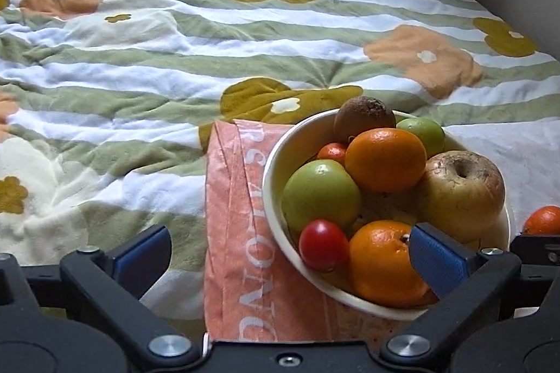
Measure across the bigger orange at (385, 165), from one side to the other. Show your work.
Actual size ≈ 4.4 cm
Edge pixels: (385, 128), (385, 192)
Size in pixels = 192 - 128 = 64 px
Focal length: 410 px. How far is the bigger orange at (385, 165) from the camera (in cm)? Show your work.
Depth = focal length * actual size / size in pixels = 410 * 4.4 / 64 = 28.2 cm
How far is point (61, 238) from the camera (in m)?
0.460
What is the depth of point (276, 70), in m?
0.803
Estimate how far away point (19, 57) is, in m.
0.739
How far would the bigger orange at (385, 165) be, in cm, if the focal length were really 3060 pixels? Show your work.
Depth = focal length * actual size / size in pixels = 3060 * 4.4 / 64 = 210.4 cm
